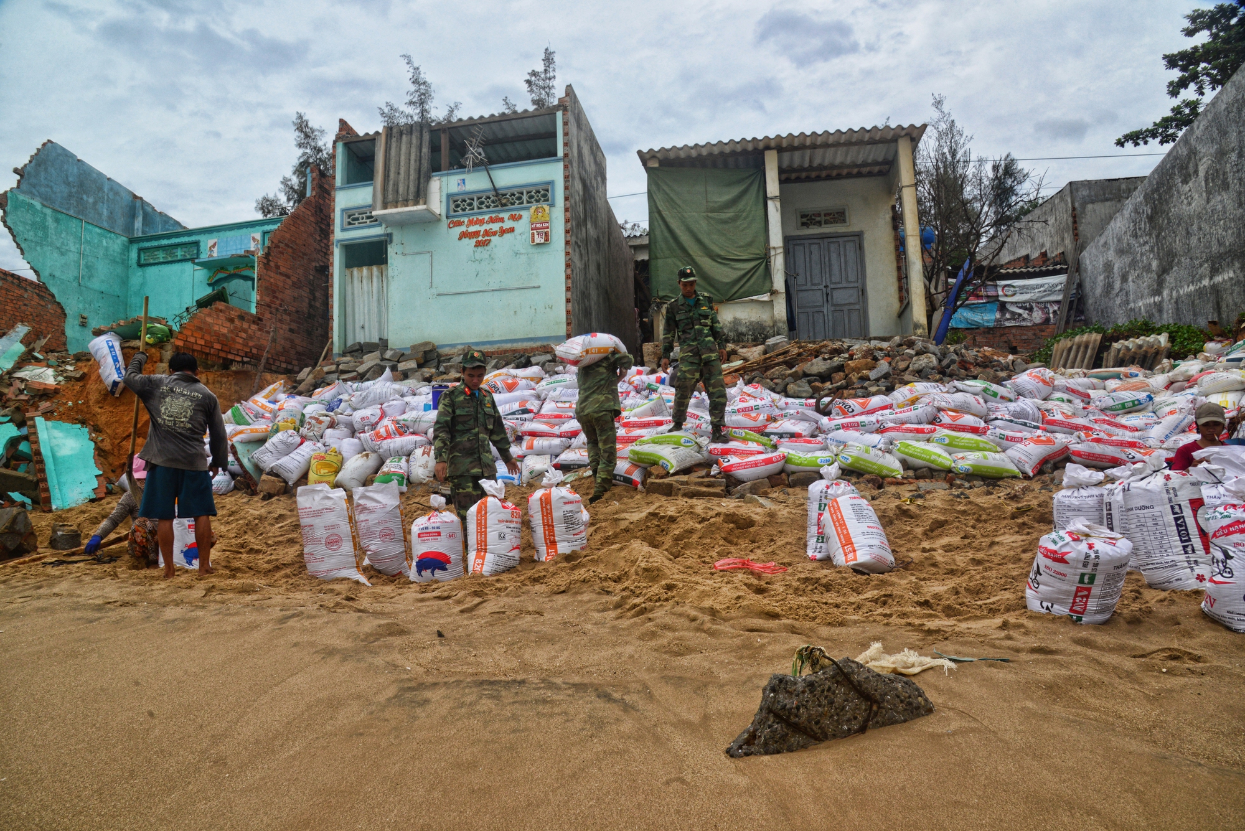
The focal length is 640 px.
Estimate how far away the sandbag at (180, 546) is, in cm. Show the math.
Opposite edges: (177, 517), (177, 567)
Physical size ~ 29.3 cm
Size in the image = 567 - 517 = 50 px
Distance = focal length * physical size / size in the image = 640 * 29.3 / 50 = 375.0 cm
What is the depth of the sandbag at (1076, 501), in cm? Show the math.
Opposite edges: (1067, 463), (1067, 525)
Physical size ~ 27.9 cm
Size in the image = 525 - 463 = 62 px
Distance = focal length * physical size / size in the image = 640 * 27.9 / 62 = 288.0 cm
